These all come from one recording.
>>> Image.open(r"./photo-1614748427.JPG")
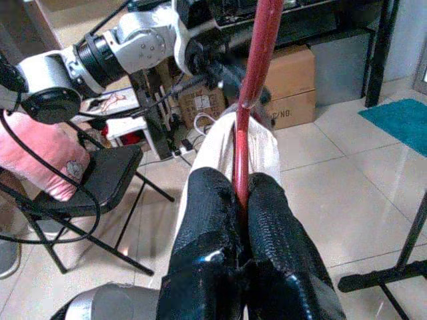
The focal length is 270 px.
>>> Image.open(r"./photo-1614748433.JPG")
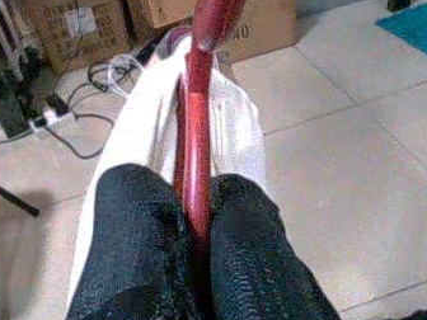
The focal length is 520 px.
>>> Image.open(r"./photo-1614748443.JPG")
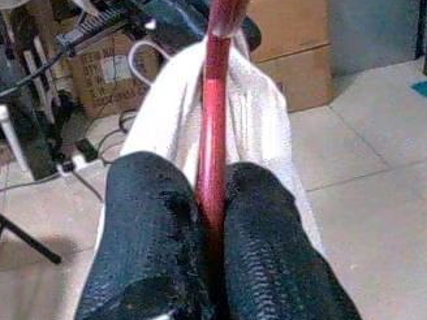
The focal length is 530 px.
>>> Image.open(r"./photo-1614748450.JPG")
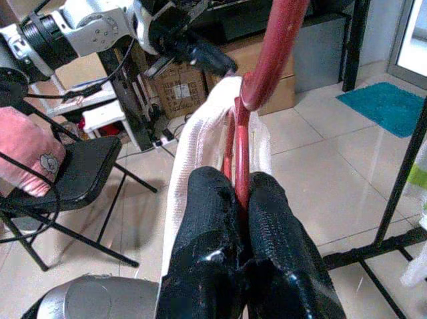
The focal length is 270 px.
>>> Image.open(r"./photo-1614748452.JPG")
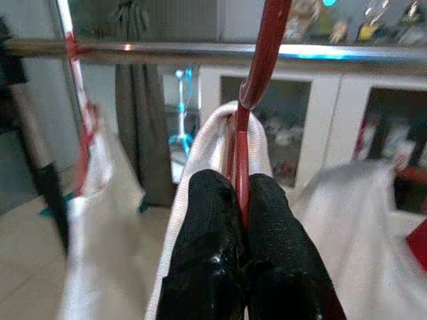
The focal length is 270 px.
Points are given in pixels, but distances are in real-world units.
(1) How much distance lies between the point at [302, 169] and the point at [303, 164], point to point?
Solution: 1.6 centimetres
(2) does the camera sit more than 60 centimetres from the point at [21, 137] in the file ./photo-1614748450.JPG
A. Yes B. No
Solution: A.
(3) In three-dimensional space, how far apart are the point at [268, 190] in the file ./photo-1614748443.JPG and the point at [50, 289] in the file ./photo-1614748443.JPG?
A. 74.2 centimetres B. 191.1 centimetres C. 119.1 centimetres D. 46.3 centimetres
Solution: C.
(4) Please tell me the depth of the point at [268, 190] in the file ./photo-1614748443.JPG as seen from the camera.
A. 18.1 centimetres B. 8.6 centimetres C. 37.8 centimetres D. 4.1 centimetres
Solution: B.
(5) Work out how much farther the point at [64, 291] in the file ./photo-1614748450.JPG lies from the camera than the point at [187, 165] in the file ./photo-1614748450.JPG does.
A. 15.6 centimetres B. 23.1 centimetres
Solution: A.
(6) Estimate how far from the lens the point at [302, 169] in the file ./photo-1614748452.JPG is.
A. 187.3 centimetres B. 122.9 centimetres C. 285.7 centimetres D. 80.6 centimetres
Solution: D.
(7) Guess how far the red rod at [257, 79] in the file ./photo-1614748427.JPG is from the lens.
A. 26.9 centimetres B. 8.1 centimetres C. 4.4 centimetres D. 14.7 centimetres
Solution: B.
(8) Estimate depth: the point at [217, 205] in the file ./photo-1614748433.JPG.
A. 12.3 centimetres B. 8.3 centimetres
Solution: B.
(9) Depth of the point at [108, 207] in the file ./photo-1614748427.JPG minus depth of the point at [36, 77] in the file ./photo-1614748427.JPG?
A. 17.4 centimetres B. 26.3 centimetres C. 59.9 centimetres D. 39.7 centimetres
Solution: C.
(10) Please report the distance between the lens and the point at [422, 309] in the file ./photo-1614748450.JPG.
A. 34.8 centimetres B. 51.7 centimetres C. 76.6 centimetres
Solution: C.
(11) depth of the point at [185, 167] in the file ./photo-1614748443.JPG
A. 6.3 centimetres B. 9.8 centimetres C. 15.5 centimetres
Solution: B.
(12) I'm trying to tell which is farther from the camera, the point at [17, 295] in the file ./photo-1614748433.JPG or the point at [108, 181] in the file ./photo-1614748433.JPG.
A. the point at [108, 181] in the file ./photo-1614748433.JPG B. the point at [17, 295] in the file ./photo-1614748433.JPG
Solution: B.
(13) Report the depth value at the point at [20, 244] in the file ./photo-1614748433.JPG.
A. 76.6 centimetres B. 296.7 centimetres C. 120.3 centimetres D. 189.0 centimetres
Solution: C.
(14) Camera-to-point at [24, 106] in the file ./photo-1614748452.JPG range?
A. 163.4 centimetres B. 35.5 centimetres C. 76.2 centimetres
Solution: B.
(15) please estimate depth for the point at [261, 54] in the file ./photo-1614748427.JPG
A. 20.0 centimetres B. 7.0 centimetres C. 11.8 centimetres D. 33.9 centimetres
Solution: B.
